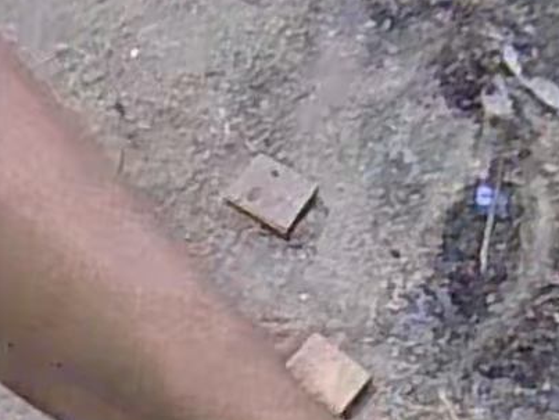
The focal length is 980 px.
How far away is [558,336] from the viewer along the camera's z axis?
1.629 feet

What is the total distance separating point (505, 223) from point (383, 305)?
85 mm

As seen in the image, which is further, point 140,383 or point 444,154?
point 444,154

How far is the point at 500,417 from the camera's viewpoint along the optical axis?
0.472 m

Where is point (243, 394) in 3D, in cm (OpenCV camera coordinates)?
(-0.7, 3.8, 19.7)

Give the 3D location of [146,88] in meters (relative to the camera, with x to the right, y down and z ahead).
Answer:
(-0.079, -0.071, 0.589)

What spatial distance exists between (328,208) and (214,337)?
0.344 m

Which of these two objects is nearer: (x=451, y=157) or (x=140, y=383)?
(x=140, y=383)

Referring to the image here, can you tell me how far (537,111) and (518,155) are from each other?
3.6 cm

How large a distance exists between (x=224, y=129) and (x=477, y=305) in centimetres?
17.6

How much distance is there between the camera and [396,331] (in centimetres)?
49.7

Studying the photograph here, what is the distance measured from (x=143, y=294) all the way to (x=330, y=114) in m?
0.394

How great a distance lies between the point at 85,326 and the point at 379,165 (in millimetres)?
372

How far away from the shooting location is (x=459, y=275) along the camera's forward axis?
0.517m

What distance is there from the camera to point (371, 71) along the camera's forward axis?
60.2 cm

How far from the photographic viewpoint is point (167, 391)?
199 mm

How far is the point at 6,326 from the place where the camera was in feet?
0.699

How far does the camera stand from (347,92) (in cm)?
59.2

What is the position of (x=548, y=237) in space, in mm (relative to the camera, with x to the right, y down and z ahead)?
(144, 15, 533)

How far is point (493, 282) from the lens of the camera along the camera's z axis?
20.32 inches
